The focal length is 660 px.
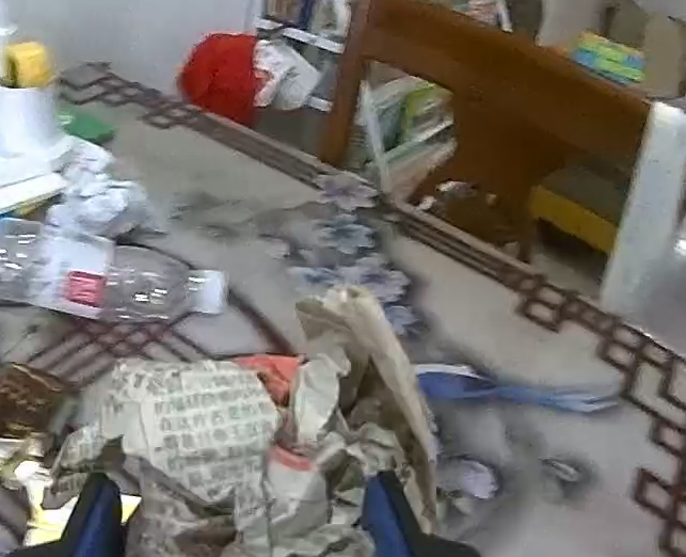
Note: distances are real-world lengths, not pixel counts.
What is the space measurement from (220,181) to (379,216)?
160mm

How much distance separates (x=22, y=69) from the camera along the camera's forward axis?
498 mm

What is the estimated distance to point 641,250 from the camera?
23.04 inches

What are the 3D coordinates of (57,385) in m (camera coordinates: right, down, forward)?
(-0.177, 0.066, 0.377)

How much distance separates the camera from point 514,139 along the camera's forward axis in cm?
65.0

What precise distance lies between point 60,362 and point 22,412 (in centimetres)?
6.5

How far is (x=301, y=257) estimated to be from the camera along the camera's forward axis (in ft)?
1.852

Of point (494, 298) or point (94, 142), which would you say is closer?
point (494, 298)

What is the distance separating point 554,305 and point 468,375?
14.7 cm

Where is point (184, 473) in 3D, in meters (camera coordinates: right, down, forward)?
(-0.025, 0.032, 0.101)

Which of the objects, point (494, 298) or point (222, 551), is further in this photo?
point (494, 298)

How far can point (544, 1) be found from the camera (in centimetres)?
180.0

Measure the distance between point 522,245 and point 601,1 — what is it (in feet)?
8.565

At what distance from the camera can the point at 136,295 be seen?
43.6cm

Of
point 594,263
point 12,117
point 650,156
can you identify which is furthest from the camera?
point 594,263

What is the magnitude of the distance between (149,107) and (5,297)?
0.402 m

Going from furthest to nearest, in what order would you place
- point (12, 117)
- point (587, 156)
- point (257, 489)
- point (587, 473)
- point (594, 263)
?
1. point (594, 263)
2. point (587, 156)
3. point (12, 117)
4. point (587, 473)
5. point (257, 489)

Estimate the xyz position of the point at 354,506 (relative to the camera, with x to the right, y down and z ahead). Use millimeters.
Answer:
(3, 40, 111)

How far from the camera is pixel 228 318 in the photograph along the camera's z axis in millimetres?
483

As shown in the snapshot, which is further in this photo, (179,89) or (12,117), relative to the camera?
(179,89)

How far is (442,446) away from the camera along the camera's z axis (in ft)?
1.406

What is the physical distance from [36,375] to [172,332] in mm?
109

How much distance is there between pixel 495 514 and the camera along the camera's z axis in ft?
1.288
